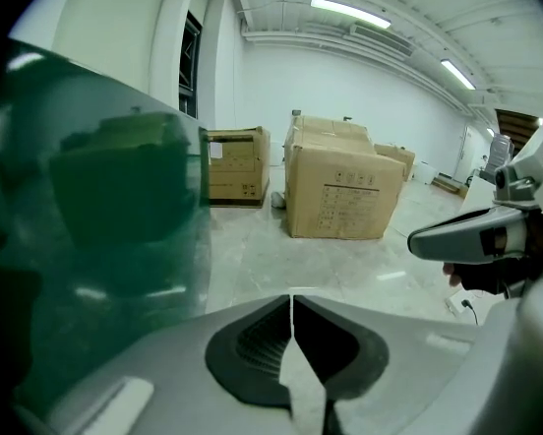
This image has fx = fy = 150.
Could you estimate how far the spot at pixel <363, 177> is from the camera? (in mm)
approximately 570 millimeters
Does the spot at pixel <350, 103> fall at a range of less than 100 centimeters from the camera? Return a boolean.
false
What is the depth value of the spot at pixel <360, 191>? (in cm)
approximately 60.1 centimeters
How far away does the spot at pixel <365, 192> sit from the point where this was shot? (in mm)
approximately 601 millimeters
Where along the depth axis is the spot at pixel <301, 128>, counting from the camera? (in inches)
approximately 33.0 inches
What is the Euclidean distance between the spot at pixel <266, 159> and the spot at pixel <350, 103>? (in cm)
approximately 274.1 centimeters
